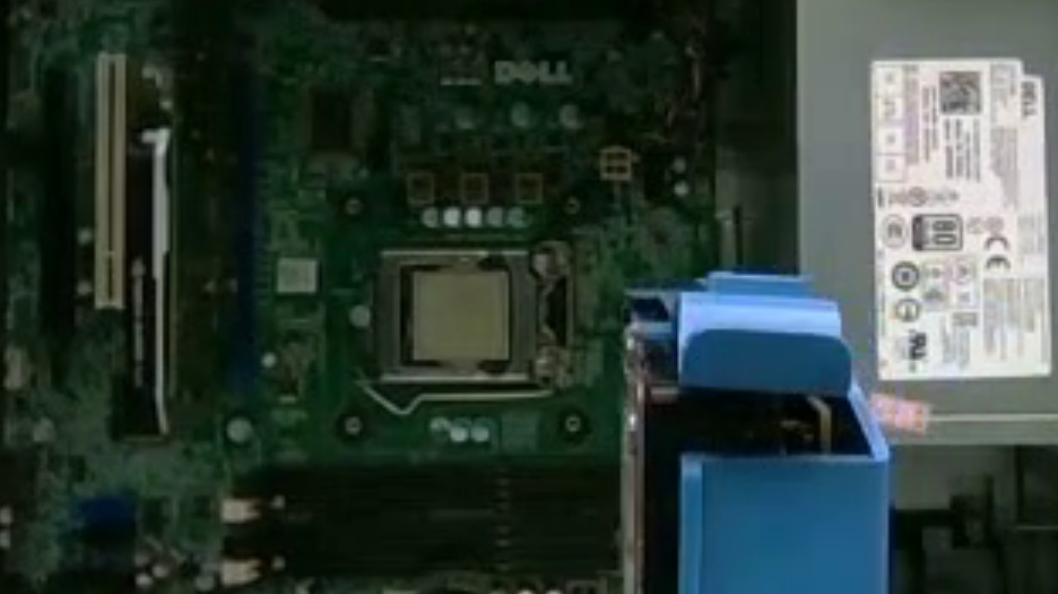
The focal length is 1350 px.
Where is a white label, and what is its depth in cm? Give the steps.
Position in the image: (957, 127)
Edges: (956, 64), (964, 379)
Apparent span = √((964 − 956)² + (379 − 64)²) = 315 px
Real span ≈ 7.7 cm
Depth = focal length × real span ÷ apparent span = 1350 × 7.7 ÷ 315 = 33.0 cm
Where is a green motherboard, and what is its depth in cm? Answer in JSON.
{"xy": [337, 229], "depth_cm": 45.8}
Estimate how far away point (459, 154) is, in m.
0.46
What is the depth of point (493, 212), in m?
0.45
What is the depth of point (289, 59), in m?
0.46
